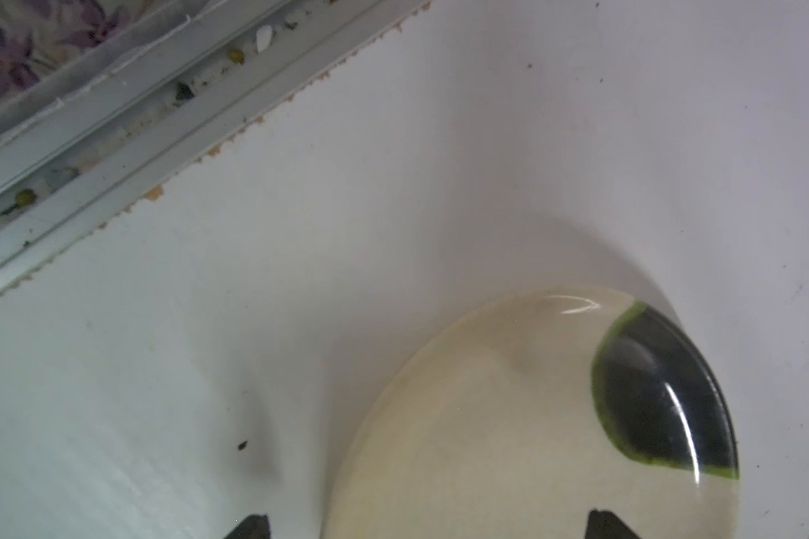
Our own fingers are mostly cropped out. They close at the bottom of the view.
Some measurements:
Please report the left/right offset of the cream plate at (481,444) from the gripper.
1.8 cm right
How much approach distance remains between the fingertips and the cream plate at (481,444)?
about 3.4 cm
